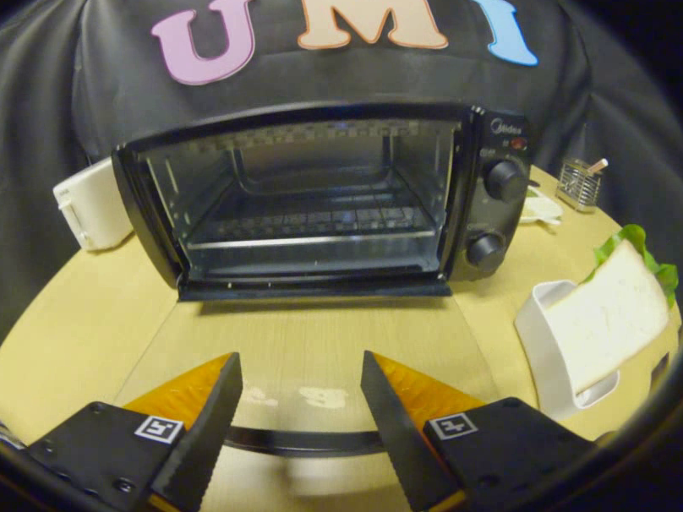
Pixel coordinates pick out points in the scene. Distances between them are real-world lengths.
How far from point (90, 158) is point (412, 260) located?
97.1 cm

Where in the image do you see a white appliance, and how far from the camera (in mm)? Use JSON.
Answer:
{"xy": [92, 205], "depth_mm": 315}

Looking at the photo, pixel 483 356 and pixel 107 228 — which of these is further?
pixel 107 228

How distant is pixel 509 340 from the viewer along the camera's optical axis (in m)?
0.224

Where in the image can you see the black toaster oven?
[319,196]

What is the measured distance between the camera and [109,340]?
0.222m

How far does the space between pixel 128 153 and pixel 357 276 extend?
0.240 metres

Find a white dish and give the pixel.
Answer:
(541, 339)

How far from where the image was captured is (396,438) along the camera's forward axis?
81 millimetres

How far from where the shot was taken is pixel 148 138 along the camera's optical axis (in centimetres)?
15.4

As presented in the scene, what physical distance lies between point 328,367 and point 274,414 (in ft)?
0.214

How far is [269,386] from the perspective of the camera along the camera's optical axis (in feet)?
0.663

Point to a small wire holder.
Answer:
(578, 185)

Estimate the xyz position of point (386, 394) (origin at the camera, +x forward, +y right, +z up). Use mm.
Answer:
(104, 21, -68)

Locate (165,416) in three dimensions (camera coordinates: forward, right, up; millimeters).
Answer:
(68, -61, -69)

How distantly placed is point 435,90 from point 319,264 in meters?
0.589

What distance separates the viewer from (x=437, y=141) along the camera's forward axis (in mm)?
214

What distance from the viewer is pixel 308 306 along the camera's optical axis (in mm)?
277

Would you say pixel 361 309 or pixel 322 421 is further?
pixel 361 309

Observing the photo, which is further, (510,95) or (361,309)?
(510,95)

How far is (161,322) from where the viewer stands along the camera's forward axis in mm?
253
